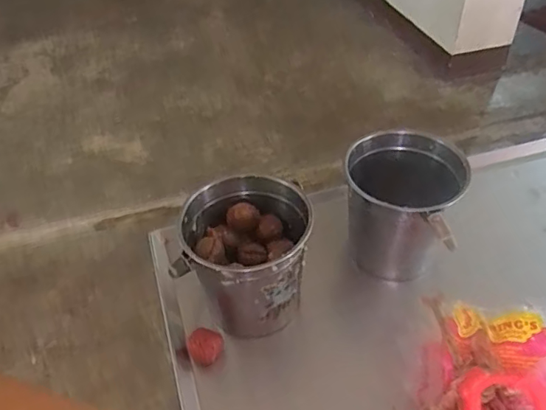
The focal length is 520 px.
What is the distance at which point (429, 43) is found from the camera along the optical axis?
254.8cm

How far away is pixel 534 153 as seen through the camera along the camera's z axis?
78.6 centimetres

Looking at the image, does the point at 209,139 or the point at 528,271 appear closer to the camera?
the point at 528,271

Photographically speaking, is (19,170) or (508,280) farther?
(19,170)

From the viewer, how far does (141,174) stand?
6.768 ft

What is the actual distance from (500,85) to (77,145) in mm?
1875

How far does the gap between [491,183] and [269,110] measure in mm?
1602

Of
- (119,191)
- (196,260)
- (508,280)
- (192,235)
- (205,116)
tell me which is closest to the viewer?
(196,260)

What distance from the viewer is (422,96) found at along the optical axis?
233.1cm

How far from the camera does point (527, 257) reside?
0.629 m

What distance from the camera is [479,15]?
2226 mm

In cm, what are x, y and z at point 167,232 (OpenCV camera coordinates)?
(-13.6, 3.5, 66.2)

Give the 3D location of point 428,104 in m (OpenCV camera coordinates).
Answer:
(0.692, -0.449, 2.305)

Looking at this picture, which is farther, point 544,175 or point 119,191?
point 119,191

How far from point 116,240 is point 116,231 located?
51mm

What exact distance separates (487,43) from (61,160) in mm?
1890

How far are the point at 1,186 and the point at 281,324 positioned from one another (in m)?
1.837

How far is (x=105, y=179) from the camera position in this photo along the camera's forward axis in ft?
6.715

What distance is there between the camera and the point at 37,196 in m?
2.050

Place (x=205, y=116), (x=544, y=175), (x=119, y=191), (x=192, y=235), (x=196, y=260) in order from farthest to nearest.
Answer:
(x=205, y=116) > (x=119, y=191) > (x=544, y=175) > (x=192, y=235) > (x=196, y=260)

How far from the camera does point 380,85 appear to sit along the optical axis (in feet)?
7.867

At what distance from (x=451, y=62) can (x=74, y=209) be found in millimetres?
1789

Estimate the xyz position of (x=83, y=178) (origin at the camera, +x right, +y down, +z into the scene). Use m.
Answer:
(-0.747, -0.106, 2.041)
